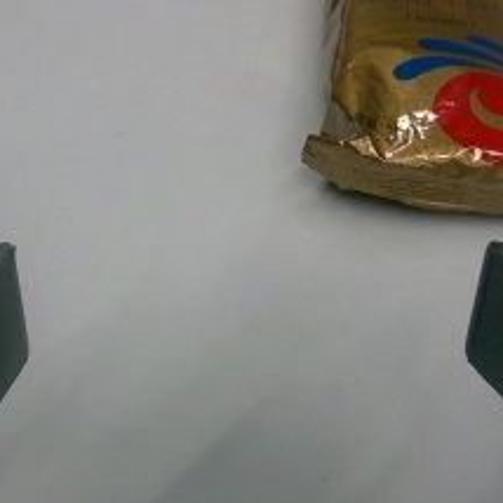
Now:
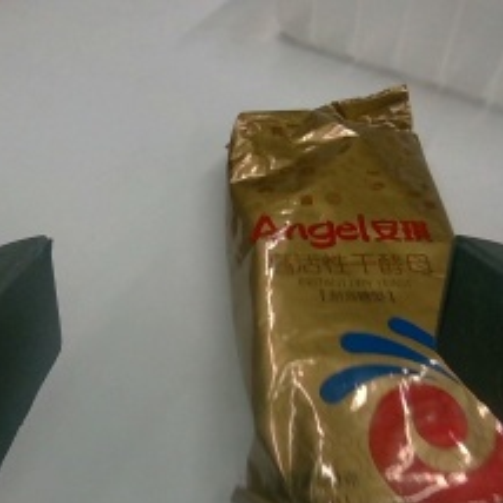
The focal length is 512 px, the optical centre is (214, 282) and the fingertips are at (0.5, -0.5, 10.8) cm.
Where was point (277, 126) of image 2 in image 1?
out of view
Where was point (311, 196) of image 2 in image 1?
out of view
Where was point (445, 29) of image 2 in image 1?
out of view
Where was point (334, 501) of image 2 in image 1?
[395, 142]
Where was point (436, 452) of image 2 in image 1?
[496, 118]
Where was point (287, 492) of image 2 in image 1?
[355, 131]
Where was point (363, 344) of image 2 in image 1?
[440, 46]
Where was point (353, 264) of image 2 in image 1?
[441, 2]
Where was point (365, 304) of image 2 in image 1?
[447, 25]
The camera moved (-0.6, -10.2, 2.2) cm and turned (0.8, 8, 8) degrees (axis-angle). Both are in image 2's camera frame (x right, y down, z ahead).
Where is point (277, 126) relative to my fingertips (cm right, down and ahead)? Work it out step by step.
Same point in image 1: out of view, so can't triangulate
Estimated depth ≈ 21.9 cm
Right of the camera = (x - centre x) × depth / focal length = (277 - 214) × 21.9 / 512 = 2.7 cm
Down from the camera = (y - centre y) × depth / focal length = (126 - 282) × 21.9 / 512 = -6.7 cm
Offset = (right, down, depth) - fingertips = (2.7, -6.7, 21.9) - (0.5, -0.5, 10.8) = (2.2, -6.2, 11.1) cm
If I closed now, would that point be between the fingertips? no
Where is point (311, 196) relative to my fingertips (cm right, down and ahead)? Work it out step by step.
Same point in image 1: out of view, so can't triangulate
Estimated depth ≈ 19.2 cm
Right of the camera = (x - centre x) × depth / focal length = (311 - 214) × 19.2 / 512 = 3.6 cm
Down from the camera = (y - centre y) × depth / focal length = (196 - 282) × 19.2 / 512 = -3.2 cm
Offset = (right, down, depth) - fingertips = (3.6, -3.2, 19.2) - (0.5, -0.5, 10.8) = (3.1, -2.7, 8.4) cm
If I closed now, would that point be between the fingertips? no
